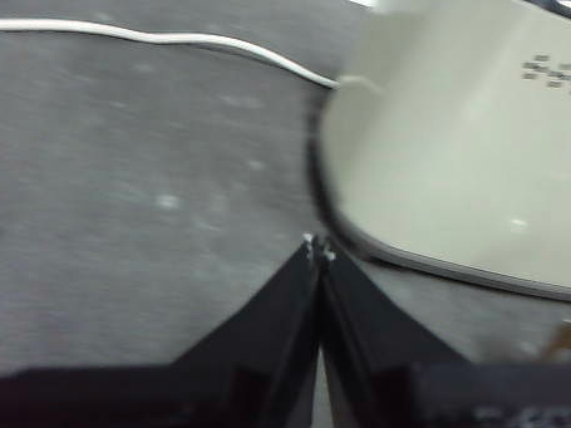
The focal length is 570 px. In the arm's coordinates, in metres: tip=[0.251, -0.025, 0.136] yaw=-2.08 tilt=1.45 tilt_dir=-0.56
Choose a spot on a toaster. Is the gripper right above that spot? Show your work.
Toaster: at (511, 128)
Spot straight below the gripper: below the picture
Offset right in the picture ≈ 0.099 m
Offset up in the picture ≈ 0.140 m
Picture right, in the arm's axes = (cos(yaw), sin(yaw)) = (cos(-2.08), sin(-2.08)) = (-0.487, -0.873)
Picture up, in the arm's axes = (-sin(yaw), cos(yaw)) = (0.873, -0.487)
Move = offset right · picture right + offset up · picture up = 0.099 · (-0.487, -0.873) + 0.140 · (0.873, -0.487) = (0.074, -0.155) m
Target = tip + move = (0.251, -0.025) + (0.074, -0.155) = (0.325, -0.180) m
Distance to move = √(0.074² + (-0.155)²) = 0.172 m
Lined up (within 0.02 m)? 0.172 ≥ 0.02, so no
